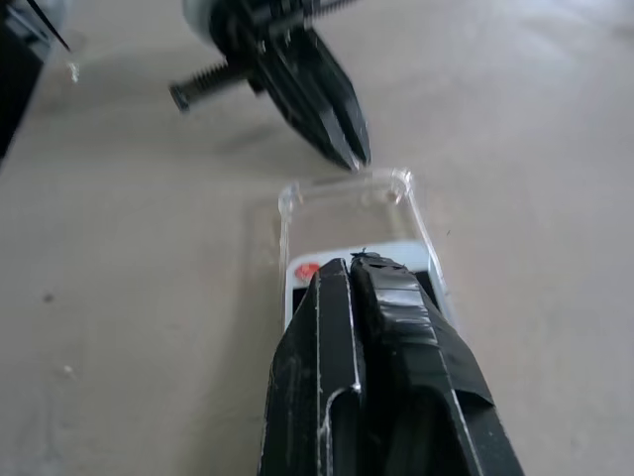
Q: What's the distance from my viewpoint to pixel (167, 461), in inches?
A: 5.1
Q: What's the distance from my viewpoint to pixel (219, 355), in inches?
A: 6.0
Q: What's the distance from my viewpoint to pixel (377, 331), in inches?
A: 2.5
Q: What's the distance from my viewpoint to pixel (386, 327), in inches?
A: 2.5
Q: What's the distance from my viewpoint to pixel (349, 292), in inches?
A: 2.9
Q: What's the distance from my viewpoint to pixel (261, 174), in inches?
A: 8.3
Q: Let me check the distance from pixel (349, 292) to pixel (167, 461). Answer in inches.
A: 4.0
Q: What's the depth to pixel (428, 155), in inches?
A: 7.9
